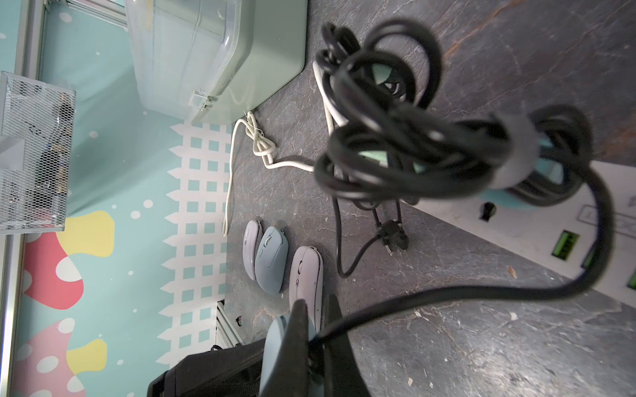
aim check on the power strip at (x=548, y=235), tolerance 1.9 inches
no
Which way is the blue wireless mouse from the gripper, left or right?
left
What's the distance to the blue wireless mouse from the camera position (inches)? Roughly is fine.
14 inches
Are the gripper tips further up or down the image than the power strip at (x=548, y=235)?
down
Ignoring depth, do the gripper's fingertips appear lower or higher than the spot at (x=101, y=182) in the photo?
lower
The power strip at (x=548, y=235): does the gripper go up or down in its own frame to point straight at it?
up
